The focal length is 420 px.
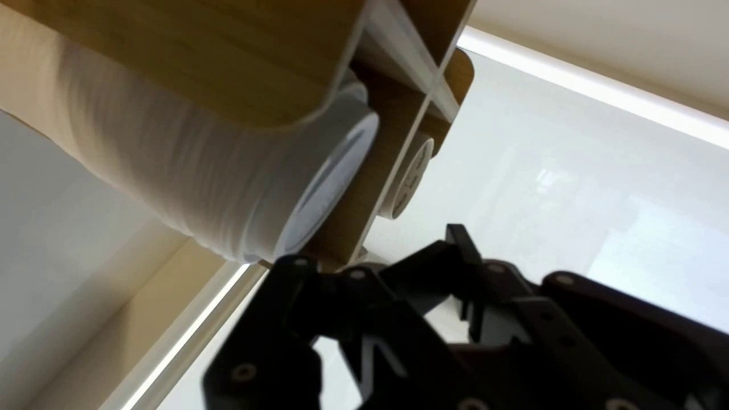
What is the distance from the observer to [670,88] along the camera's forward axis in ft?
3.533

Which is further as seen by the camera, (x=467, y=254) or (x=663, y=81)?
(x=663, y=81)

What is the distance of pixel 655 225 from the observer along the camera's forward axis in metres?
1.080

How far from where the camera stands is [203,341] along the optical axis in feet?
2.786

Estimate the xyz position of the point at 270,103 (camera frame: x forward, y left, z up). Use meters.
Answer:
(0.123, 0.028, 0.030)

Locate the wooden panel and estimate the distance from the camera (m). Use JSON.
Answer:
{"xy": [227, 50], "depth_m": 0.126}

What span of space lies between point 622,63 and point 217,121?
1230mm

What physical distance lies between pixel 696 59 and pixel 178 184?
1.260 meters

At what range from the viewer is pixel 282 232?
153mm

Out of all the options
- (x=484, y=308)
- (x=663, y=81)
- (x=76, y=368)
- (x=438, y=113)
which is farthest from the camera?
(x=663, y=81)

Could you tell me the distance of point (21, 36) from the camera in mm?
156

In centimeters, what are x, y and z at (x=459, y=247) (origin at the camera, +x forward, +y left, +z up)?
(14.8, -3.3, -1.5)

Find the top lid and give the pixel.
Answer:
(331, 184)

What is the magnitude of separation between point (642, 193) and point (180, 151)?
3.995ft

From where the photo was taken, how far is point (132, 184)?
0.157 meters

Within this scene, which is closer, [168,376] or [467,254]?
[467,254]

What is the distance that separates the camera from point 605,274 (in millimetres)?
1143

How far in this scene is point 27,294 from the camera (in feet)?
1.945

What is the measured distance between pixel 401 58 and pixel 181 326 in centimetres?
79.7
